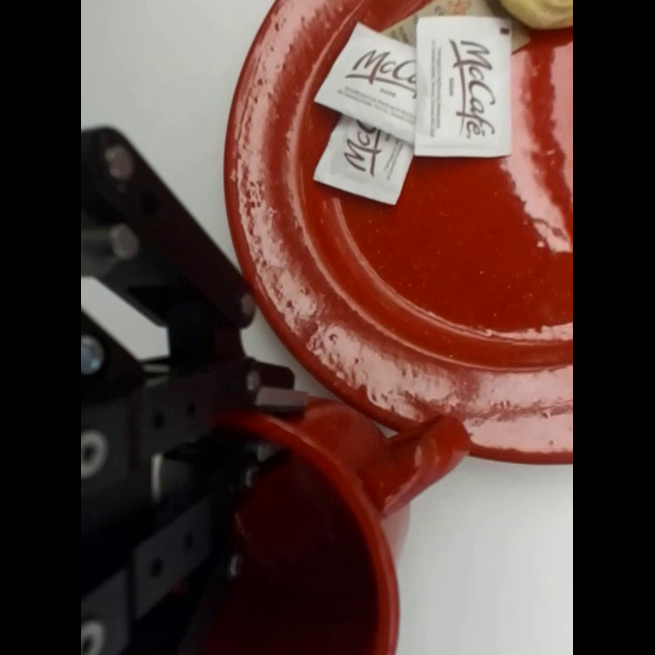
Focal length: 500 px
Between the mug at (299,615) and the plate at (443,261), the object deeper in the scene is the plate.
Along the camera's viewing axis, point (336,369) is 8.5 in out.
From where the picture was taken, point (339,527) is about 7.8 in away.
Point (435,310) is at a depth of 8.8 in.
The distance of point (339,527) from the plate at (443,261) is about 4.8 in.
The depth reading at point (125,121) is 11.1 in.
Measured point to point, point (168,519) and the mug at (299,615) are 4.5 in apart.
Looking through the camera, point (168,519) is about 3.8 in away.
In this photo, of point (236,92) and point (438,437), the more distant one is point (236,92).
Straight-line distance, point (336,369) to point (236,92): 5.6 in.
